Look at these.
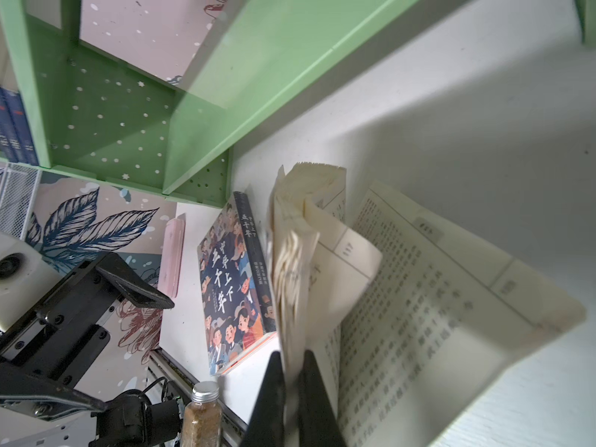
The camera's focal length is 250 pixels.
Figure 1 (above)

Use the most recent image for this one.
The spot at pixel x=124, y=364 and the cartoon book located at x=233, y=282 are 58.0 cm apart.
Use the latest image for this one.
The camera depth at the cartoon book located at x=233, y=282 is 39.5 cm.
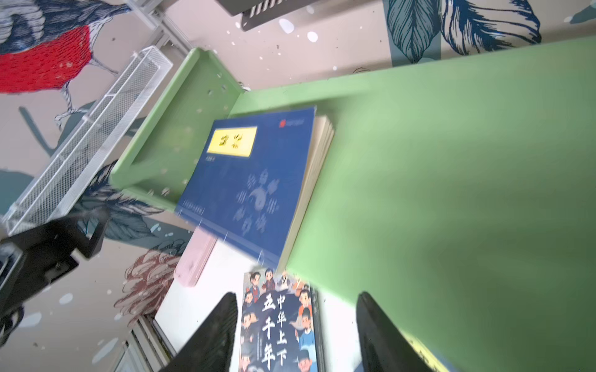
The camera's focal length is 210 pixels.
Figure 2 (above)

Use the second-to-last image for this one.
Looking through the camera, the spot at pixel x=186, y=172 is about 33.8 cm away.
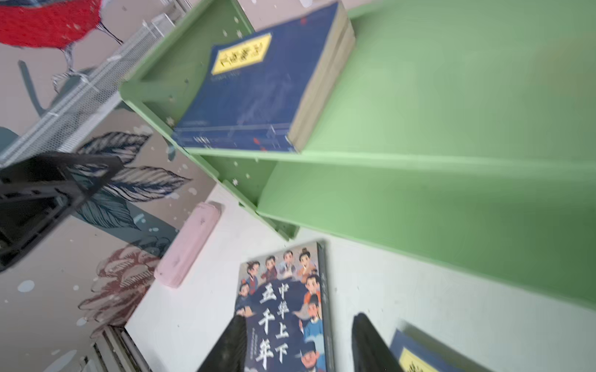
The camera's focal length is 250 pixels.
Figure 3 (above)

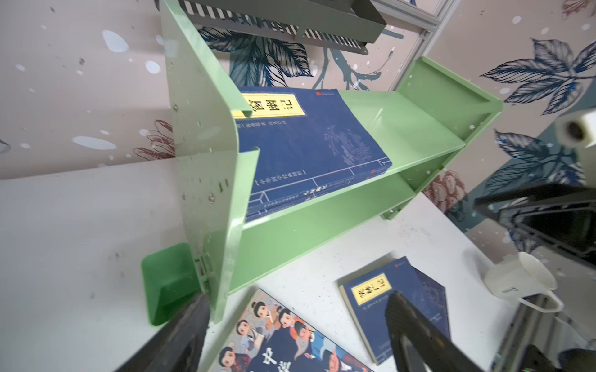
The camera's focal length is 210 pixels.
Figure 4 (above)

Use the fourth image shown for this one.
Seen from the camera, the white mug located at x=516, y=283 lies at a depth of 50.3 cm.
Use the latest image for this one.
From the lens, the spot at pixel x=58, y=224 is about 36.8 cm away.
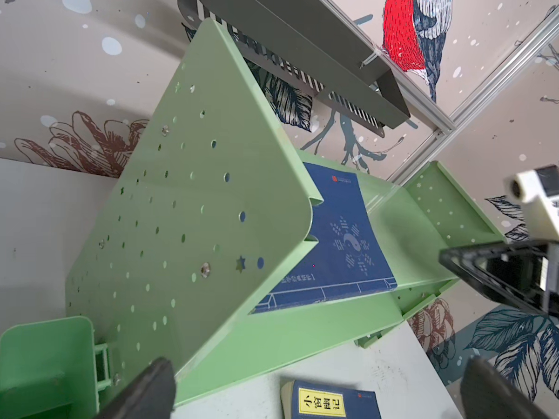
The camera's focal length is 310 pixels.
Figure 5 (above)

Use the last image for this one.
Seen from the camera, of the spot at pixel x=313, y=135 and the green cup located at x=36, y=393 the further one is the spot at pixel x=313, y=135.
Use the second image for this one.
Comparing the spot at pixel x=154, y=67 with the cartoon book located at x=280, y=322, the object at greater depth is the spot at pixel x=154, y=67.
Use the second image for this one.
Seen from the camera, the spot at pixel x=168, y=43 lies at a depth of 58.9 cm.
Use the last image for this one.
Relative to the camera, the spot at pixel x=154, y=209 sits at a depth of 27.4 cm.
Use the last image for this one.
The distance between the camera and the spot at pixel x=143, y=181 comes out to 29.6 cm.
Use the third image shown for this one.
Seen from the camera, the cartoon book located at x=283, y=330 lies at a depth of 38.1 cm.
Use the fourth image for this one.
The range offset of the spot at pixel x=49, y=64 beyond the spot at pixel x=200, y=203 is 11.7 cm.
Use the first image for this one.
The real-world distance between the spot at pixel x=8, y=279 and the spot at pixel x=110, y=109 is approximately 31.7 cm.
